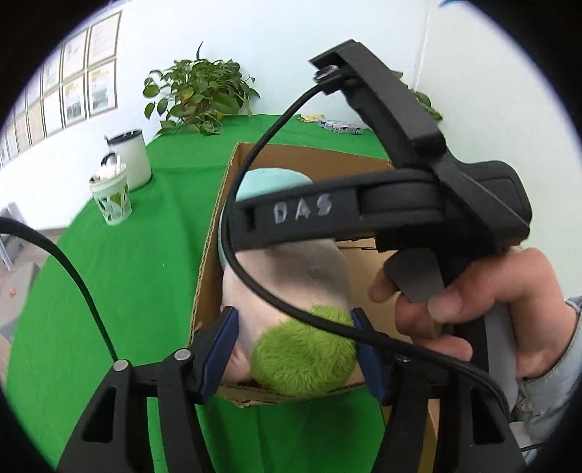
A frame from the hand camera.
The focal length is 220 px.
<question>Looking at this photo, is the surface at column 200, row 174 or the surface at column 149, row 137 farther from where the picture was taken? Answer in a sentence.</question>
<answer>The surface at column 149, row 137 is further away.</answer>
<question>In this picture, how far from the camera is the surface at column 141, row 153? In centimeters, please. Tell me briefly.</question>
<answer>35 cm from the camera.</answer>
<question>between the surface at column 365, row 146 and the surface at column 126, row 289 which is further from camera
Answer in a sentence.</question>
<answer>My answer is the surface at column 365, row 146.</answer>
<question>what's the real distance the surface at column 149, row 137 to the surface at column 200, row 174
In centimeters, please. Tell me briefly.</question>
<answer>Just about 106 cm.</answer>
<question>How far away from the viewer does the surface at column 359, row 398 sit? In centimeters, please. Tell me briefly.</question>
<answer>Depth: 16 cm.</answer>
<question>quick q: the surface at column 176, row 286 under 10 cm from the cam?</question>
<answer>no</answer>
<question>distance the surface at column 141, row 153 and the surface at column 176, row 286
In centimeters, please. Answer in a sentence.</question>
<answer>That's roughly 33 cm.</answer>
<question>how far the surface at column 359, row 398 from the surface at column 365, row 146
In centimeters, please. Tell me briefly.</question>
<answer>Just about 85 cm.</answer>
